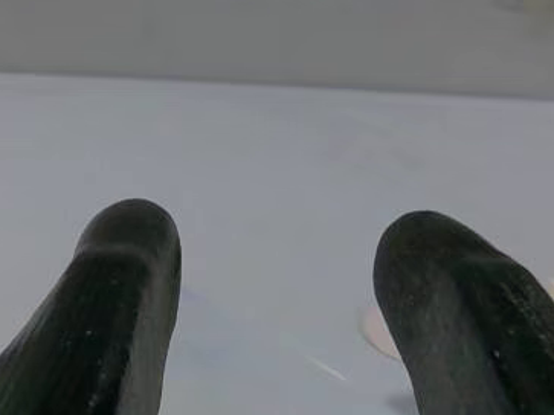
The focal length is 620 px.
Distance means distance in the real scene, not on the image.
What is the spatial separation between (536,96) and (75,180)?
0.637m

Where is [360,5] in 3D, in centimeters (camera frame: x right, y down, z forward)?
(10.2, -24.7, 75.8)

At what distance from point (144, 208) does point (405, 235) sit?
0.041 m

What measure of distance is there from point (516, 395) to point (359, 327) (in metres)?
0.244

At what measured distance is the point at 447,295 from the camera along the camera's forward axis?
8.0 cm

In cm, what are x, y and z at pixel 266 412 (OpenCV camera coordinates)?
(-0.4, 8.1, 24.8)

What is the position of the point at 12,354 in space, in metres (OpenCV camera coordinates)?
(-0.028, 0.016, 0.064)

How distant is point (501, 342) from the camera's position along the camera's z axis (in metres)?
0.069

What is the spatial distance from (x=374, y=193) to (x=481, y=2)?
44.0 cm

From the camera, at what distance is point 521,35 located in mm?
793

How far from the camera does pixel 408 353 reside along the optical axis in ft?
0.315

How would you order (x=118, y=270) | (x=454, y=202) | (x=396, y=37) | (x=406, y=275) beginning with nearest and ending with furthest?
(x=118, y=270)
(x=406, y=275)
(x=454, y=202)
(x=396, y=37)

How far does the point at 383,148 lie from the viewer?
0.585 meters

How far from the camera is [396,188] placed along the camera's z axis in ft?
1.541

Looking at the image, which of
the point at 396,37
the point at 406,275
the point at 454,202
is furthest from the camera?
the point at 396,37

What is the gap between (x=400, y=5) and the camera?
2.514 ft

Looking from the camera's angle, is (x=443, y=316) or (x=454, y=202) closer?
(x=443, y=316)

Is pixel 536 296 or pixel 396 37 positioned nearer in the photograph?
pixel 536 296

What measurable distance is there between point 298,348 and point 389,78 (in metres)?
0.576

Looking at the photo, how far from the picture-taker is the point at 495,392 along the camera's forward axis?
0.223 feet

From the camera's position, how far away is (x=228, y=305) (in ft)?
1.002

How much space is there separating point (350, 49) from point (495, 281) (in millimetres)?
733
